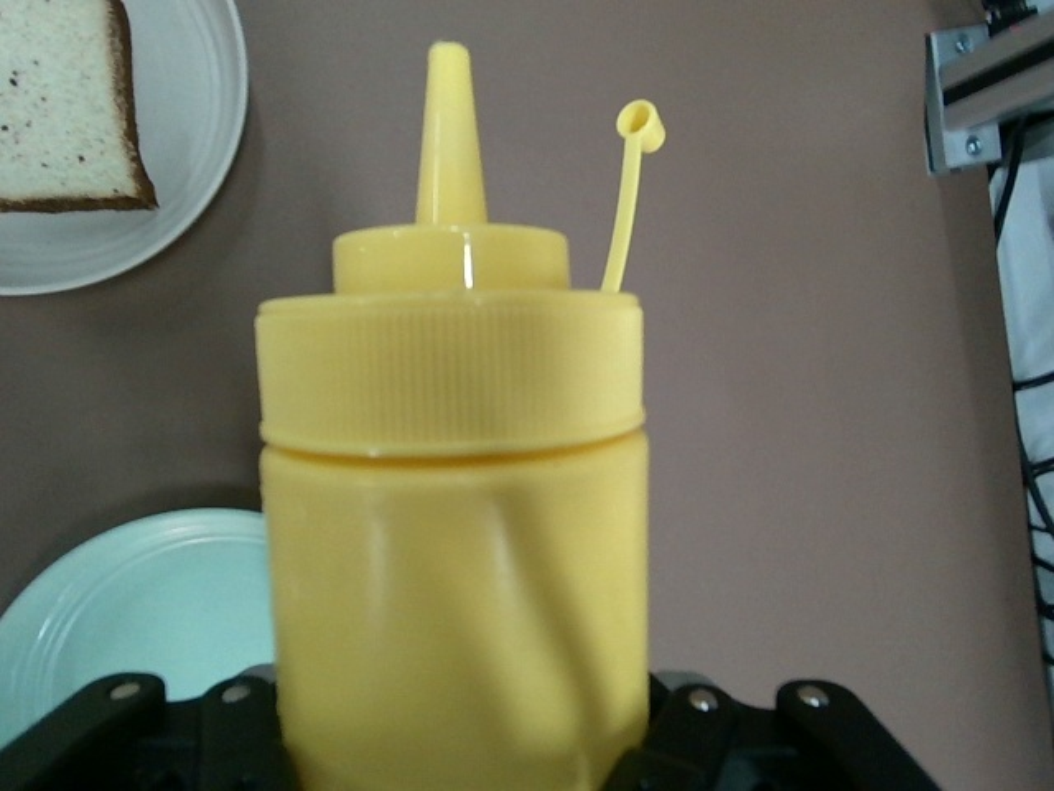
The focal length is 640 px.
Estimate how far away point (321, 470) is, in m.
0.069
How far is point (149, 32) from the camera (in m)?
0.288
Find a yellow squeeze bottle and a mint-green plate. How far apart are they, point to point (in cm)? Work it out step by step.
Yellow squeeze bottle: pixel (455, 460), depth ≈ 6.7 cm
Mint-green plate: pixel (162, 597), depth ≈ 30.3 cm
Gap across the image ≈ 19.1 cm
Depth gap = 30.3 − 6.7 = 23.6 cm
Total distance = √(gap across the image² + depth gap²) = √(19.1² + 23.6²) = 30.4 cm
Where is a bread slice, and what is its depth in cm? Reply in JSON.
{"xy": [71, 157], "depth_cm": 27.8}
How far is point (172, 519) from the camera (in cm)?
28.8
